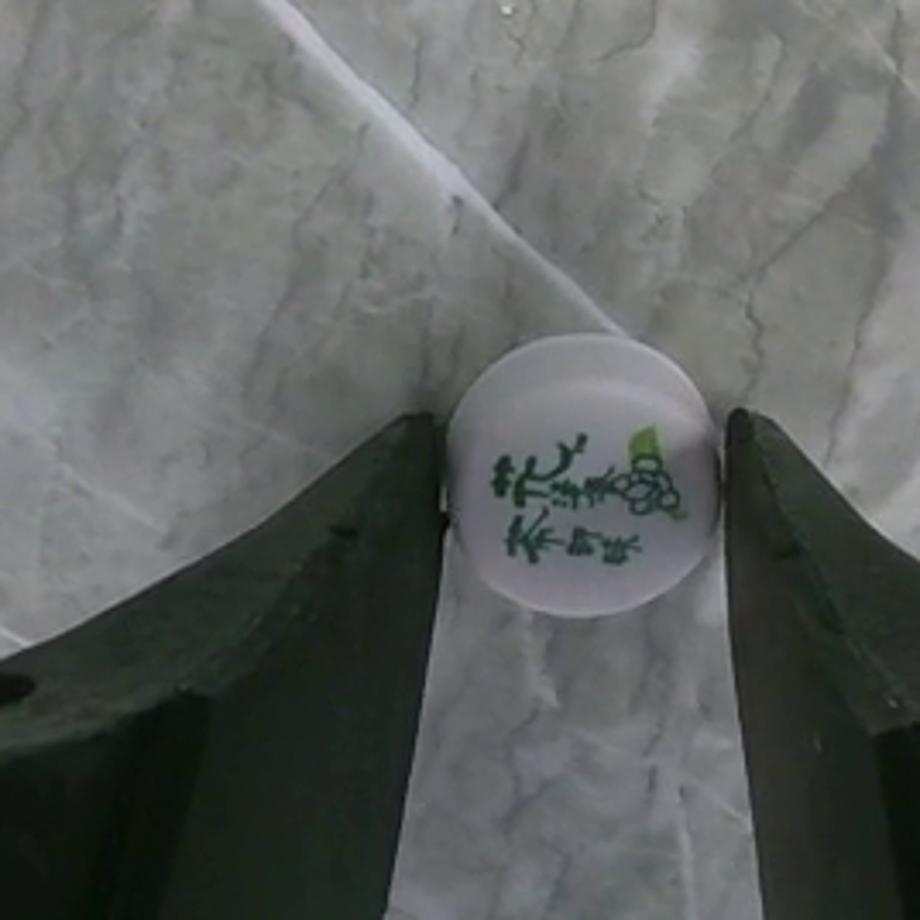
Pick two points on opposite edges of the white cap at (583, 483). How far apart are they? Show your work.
Physical span ≈ 3.2 cm
Edges: (576, 336), (591, 614)
Span in pixels = √((591 - 576)² + (614 - 336)²) = 278 px
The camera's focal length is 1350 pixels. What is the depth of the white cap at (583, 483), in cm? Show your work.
Depth = focal length × physical span / span in pixels = 1350 × 3.2 / 278 = 15.5 cm
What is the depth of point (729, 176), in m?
0.14
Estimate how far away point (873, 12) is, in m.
0.14
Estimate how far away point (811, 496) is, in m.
0.11
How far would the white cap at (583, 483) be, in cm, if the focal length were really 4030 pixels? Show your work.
Depth = focal length × physical span / span in pixels = 4030 × 3.2 / 278 = 46.4 cm
